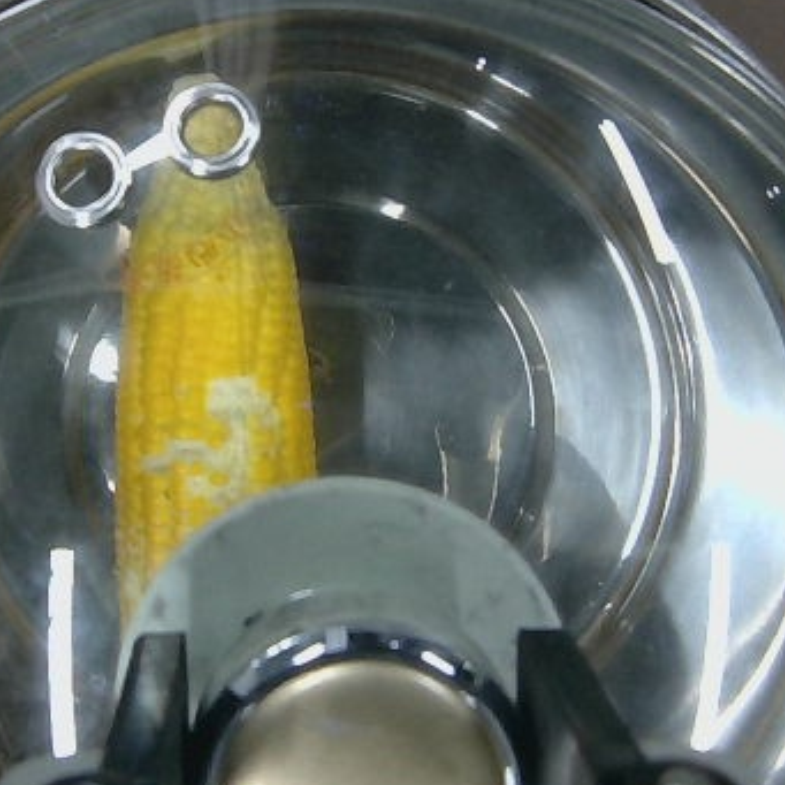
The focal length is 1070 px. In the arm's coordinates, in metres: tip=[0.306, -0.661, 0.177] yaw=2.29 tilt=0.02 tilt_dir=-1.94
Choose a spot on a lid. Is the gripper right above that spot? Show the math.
Lid: at (581, 309)
Going straight down, the gripper lands at: (350, 689)
Gap right in the picture ≈ 0.063 m
Gap up in the picture ≈ 0.046 m
Picture right, in the arm's axes = (cos(yaw), sin(yaw)) = (cos(2.29), sin(2.29)) = (-0.659, 0.752)
Picture up, in the arm's axes = (-sin(yaw), cos(yaw)) = (-0.752, -0.659)
Move = gap right × picture right + gap up × picture up = 0.063 × (-0.659, 0.752) + 0.046 × (-0.752, -0.659) = (-0.076, 0.017) m
Goal = tip + move = (0.306, -0.661) + (-0.076, 0.017) = (0.230, -0.644) m
Length of the move = √((-0.076)² + 0.017²) = 0.078 m
Lined up (within 0.02 m)? 0.078 ≥ 0.02, so no
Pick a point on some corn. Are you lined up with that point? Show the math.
Corn: at (212, 360)
Going straight down, the gripper lands at: (350, 689)
Gap right in the picture ≈ -0.025 m
Gap up in the picture ≈ 0.038 m
Picture right, in the arm's axes = (cos(yaw), sin(yaw)) = (cos(2.29), sin(2.29)) = (-0.659, 0.752)
Picture up, in the arm's axes = (-sin(yaw), cos(yaw)) = (-0.752, -0.659)
Move = gap right × picture right + gap up × picture up = -0.025 × (-0.659, 0.752) + 0.038 × (-0.752, -0.659) = (-0.012, -0.044) m
Goal = tip + move = (0.306, -0.661) + (-0.012, -0.044) = (0.294, -0.705) m
Length of the move = √((-0.012)² + (-0.044)²) = 0.046 m
Lined up (within 0.02 m)? 0.046 ≥ 0.02, so no
